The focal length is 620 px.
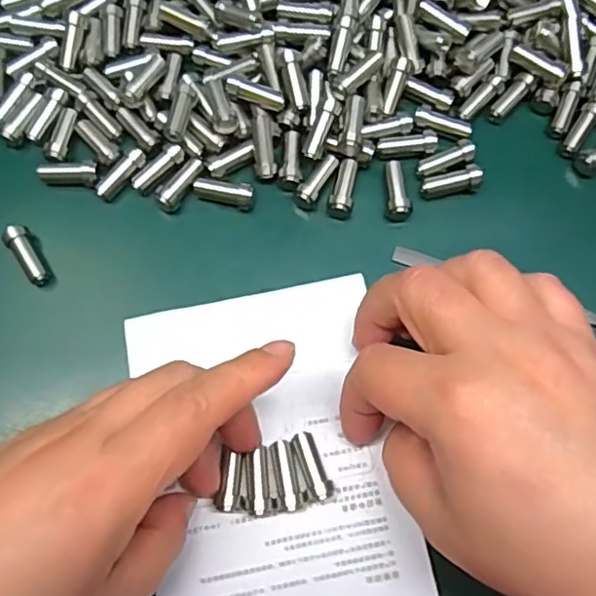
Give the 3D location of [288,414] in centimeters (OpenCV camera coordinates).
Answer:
(-0.4, 4.8, 25.6)

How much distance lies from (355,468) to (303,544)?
0.116 feet

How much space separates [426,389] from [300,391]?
79 mm

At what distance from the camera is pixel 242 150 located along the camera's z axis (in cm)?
28.1

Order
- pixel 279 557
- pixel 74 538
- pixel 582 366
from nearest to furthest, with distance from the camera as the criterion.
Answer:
pixel 74 538, pixel 582 366, pixel 279 557

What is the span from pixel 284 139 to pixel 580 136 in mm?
134

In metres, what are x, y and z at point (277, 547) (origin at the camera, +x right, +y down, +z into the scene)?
(-0.008, 0.097, 0.242)

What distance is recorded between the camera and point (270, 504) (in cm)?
23.9

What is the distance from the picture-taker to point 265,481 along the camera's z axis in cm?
24.2

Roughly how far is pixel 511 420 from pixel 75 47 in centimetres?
25.3

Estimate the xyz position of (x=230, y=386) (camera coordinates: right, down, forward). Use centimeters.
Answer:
(-2.1, 2.8, 19.6)

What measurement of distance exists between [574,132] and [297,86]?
0.418 ft

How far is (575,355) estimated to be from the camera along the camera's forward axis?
0.634ft

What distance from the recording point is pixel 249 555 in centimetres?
24.1

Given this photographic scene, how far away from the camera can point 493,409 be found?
0.586 feet

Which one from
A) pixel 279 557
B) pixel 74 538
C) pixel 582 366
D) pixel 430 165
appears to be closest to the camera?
pixel 74 538

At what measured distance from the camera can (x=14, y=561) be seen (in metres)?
0.167

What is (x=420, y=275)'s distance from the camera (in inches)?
8.25

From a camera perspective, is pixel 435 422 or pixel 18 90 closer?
pixel 435 422

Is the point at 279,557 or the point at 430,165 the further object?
the point at 430,165

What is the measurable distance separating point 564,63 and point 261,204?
0.152 m

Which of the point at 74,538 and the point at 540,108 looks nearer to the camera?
the point at 74,538

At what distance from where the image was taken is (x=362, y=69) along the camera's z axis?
0.923 ft
